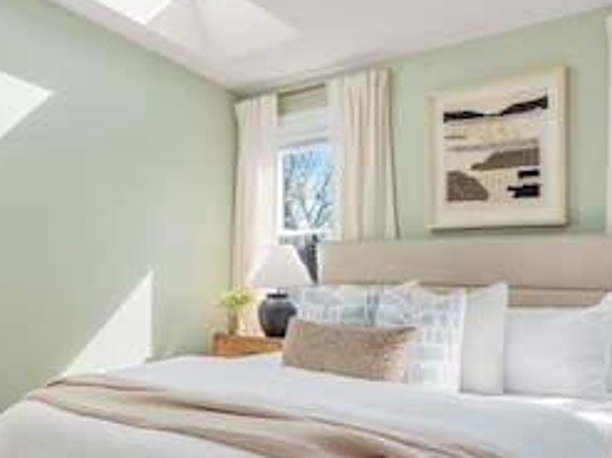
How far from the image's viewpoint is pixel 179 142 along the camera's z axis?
488 centimetres

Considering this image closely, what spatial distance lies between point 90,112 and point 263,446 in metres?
2.97

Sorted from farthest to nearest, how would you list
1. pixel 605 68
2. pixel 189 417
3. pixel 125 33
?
pixel 125 33 → pixel 605 68 → pixel 189 417

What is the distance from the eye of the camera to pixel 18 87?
3944mm

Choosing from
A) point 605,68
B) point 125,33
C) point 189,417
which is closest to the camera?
point 189,417

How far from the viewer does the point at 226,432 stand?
6.86ft

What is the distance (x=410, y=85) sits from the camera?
4.44 m

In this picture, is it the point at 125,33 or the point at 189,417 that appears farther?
the point at 125,33

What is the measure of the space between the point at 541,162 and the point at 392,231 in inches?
37.5

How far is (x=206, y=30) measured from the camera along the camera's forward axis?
4.70m

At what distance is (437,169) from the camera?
13.9ft

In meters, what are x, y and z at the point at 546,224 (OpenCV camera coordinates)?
(1.23, -0.02, 3.85)

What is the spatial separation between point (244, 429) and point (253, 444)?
12 cm

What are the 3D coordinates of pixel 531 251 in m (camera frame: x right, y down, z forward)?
(1.12, 0.12, 3.75)

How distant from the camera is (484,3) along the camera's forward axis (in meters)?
3.80

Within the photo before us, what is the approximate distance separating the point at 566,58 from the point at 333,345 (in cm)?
197

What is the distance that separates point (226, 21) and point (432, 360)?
8.71 feet

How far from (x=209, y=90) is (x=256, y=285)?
1.59 meters

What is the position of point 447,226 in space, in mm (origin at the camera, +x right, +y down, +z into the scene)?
(789, -7, 4192)

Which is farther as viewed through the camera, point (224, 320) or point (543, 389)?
point (224, 320)

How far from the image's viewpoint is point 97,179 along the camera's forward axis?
170 inches

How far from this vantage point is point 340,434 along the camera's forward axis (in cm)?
197

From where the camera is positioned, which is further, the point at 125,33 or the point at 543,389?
the point at 125,33
